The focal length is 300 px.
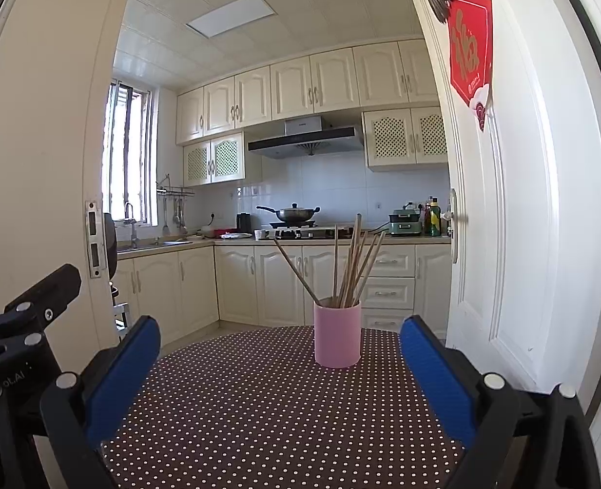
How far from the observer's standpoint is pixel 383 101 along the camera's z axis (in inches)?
75.04

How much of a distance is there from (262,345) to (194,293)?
5.782 ft

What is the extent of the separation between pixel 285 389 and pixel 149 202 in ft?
8.092

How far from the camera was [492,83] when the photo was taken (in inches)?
17.92

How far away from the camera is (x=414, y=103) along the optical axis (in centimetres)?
184.1

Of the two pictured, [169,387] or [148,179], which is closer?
[169,387]

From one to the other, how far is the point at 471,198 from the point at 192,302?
1983mm

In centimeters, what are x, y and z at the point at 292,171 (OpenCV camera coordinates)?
(-6.9, -63.7, 257.6)

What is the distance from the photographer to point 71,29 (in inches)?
12.77

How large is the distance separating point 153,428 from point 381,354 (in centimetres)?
38.7

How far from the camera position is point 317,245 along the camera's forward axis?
2.054m

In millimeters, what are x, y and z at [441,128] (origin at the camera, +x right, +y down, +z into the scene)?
(1010, -803, 1859)

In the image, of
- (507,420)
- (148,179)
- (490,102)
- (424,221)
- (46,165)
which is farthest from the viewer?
(148,179)

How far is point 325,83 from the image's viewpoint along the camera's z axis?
204.0 centimetres

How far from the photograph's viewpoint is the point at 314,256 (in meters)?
2.067

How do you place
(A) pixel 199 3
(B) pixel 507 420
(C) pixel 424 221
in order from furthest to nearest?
(C) pixel 424 221
(A) pixel 199 3
(B) pixel 507 420

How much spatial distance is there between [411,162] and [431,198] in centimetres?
33.4

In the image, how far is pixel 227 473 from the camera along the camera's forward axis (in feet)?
0.780

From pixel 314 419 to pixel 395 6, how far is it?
6.925ft

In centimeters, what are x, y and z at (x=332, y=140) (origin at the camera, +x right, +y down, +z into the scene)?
(23.8, -74.2, 208.0)

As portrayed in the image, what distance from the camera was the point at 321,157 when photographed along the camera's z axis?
246.5 centimetres

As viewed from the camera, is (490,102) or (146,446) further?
(490,102)

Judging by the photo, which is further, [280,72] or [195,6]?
[280,72]
